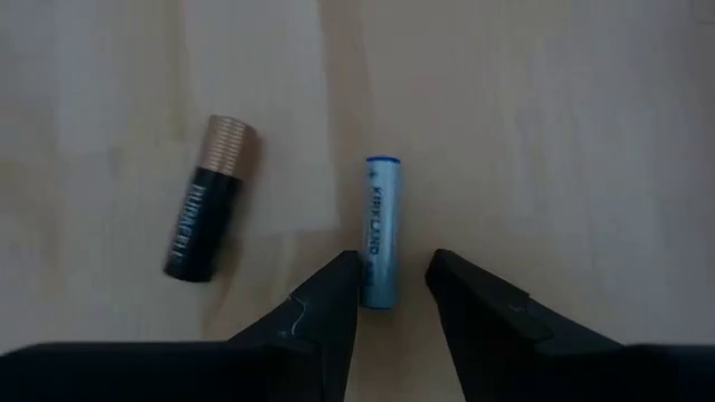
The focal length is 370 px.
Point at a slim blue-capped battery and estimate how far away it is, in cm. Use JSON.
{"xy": [380, 230], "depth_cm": 9.5}
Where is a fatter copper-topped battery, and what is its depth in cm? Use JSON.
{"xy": [207, 212], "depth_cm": 9.8}
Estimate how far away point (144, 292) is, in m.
0.10
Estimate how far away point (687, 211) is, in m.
0.10
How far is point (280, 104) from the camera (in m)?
0.11
